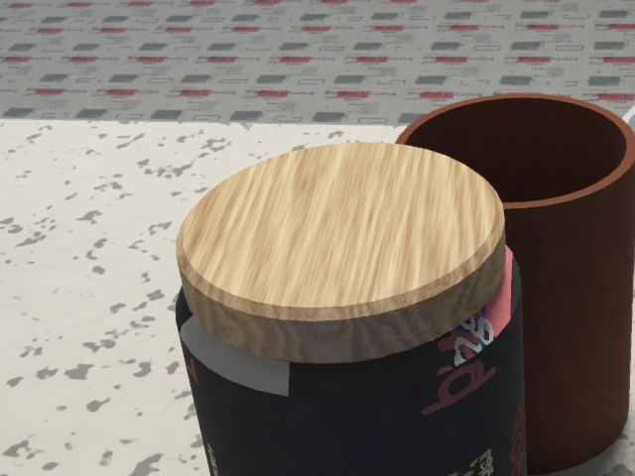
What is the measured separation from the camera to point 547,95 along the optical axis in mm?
354

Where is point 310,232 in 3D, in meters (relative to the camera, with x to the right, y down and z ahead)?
(-0.002, -0.001, 0.265)

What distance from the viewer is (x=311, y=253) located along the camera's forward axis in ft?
0.85

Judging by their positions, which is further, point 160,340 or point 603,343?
point 160,340

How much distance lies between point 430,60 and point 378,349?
2245 millimetres

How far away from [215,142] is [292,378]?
330 mm

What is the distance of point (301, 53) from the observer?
8.394 feet

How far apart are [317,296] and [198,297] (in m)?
0.03

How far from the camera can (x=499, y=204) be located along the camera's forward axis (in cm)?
26.8

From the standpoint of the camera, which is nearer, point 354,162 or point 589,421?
point 354,162

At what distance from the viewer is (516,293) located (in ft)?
0.88

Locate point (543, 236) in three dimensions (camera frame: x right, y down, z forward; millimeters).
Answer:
(60, 0, 305)

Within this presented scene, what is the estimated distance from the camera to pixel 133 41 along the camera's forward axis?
2.74 m

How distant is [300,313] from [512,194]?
5.99 inches

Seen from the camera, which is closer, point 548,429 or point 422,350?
point 422,350

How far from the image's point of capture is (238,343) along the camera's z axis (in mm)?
252

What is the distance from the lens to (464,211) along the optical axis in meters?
0.27
